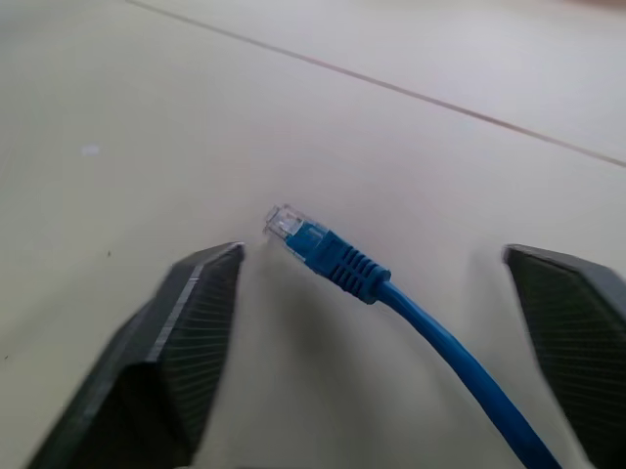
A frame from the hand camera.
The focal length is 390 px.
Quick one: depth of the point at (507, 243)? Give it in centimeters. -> Approximately 11.8 cm
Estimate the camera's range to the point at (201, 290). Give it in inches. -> Approximately 2.8 in
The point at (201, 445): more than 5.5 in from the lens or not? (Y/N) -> N
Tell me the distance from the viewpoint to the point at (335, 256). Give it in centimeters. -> Approximately 10.0 cm
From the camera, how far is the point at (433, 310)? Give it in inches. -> Approximately 4.1 in
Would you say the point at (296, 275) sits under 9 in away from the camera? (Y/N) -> Y
